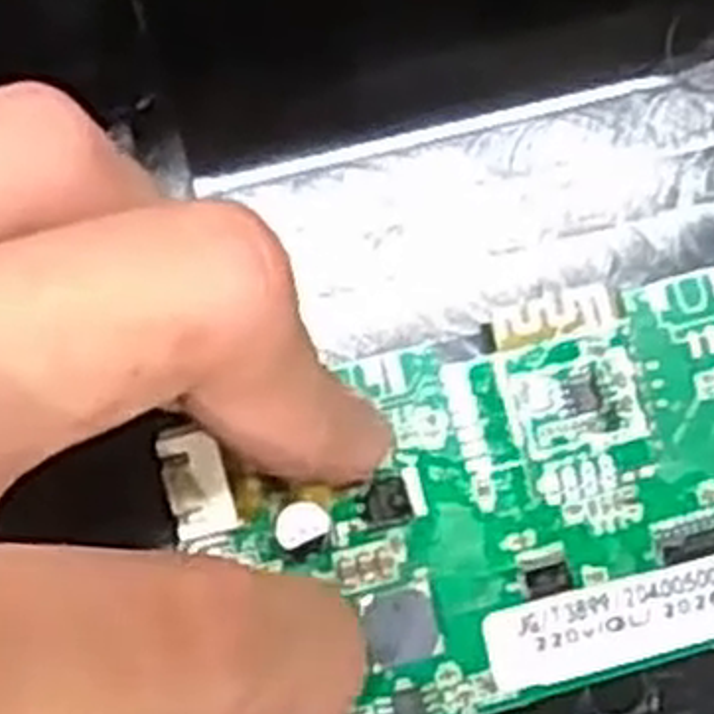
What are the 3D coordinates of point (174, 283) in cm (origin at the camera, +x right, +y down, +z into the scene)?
(-1.6, -0.7, 13.1)

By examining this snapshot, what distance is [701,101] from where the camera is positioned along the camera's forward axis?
0.197 meters

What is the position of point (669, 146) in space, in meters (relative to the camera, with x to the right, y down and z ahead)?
(0.042, -0.028, 0.196)

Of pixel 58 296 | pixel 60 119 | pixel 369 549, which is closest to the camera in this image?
pixel 58 296

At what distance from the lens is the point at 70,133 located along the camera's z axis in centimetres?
14.6

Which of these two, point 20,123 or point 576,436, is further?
point 576,436

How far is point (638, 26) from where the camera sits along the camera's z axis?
196 mm

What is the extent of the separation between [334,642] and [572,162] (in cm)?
7.3

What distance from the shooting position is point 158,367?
0.132m

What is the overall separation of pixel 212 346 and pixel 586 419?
69mm

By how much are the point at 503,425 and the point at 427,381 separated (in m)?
0.011

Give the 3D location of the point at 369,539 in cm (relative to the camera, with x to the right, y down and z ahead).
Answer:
(0.2, 2.3, 18.5)

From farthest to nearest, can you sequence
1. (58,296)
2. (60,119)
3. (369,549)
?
(369,549)
(60,119)
(58,296)

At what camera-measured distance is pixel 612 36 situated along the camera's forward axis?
19.6 centimetres

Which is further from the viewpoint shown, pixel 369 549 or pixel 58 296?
pixel 369 549

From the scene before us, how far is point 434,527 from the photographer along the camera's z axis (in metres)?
0.186

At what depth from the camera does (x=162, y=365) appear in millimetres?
132

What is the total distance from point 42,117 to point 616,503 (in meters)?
0.087

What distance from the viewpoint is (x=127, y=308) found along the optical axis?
129mm

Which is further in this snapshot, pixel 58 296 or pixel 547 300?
pixel 547 300

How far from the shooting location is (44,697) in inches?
4.64

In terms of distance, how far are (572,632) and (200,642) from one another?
0.066 meters
